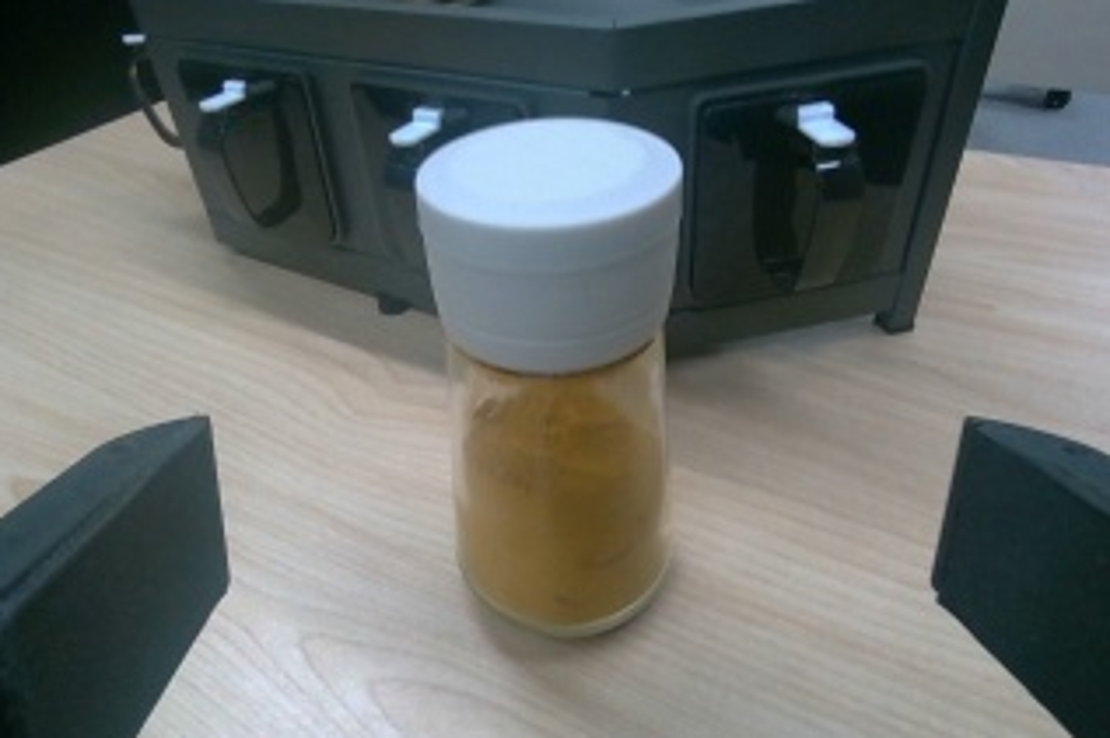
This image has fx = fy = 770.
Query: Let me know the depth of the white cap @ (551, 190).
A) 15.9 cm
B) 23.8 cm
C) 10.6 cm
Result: A)
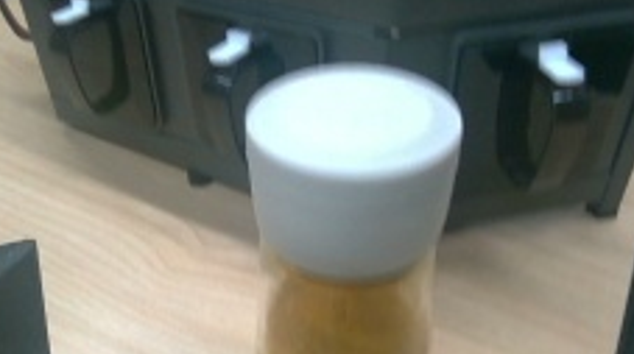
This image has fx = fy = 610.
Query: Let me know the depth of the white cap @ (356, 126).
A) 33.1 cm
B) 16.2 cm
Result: B)
